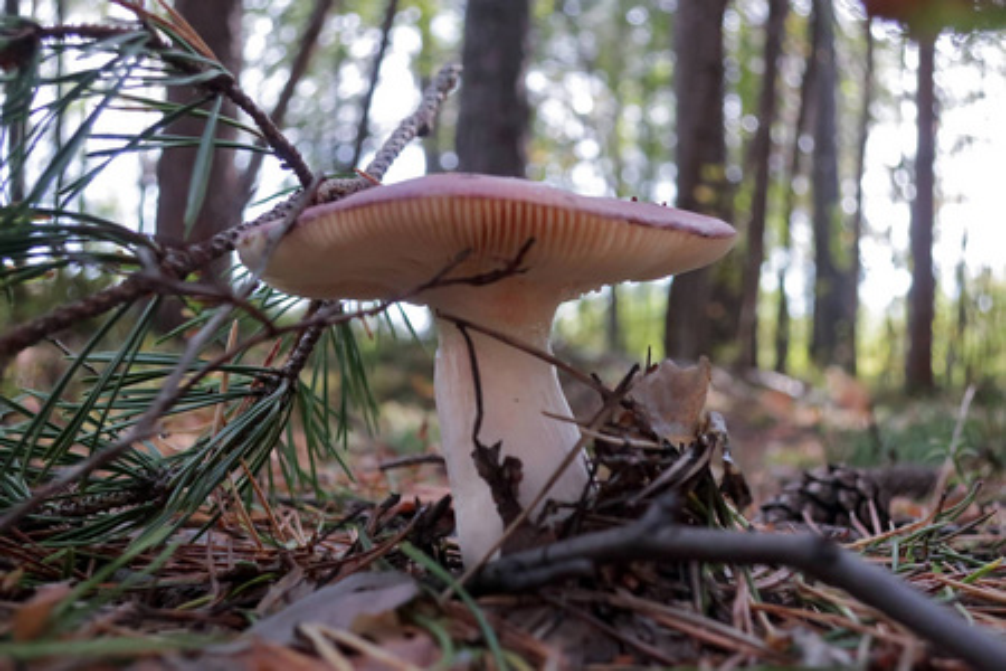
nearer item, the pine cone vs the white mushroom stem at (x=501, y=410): The white mushroom stem
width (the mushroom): 9.1 centimetres
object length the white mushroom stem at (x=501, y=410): 5.5 centimetres
